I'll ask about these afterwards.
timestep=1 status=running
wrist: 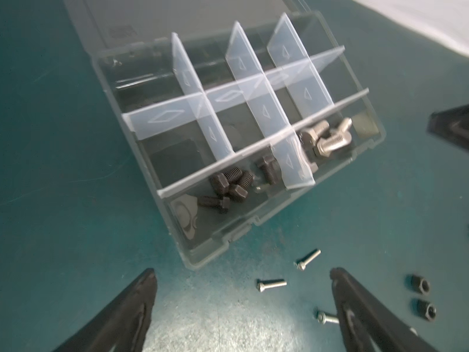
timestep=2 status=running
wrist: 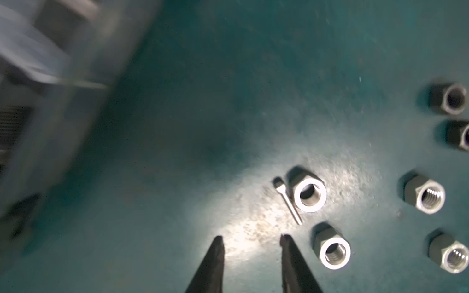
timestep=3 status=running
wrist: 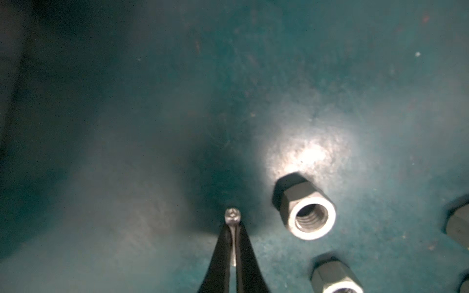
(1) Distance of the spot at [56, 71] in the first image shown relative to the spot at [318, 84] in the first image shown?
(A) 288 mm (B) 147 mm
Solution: A
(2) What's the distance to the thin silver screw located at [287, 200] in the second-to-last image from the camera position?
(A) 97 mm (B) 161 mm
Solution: B
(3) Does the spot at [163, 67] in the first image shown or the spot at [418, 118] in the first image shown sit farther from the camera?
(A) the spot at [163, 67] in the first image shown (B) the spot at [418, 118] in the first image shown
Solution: B
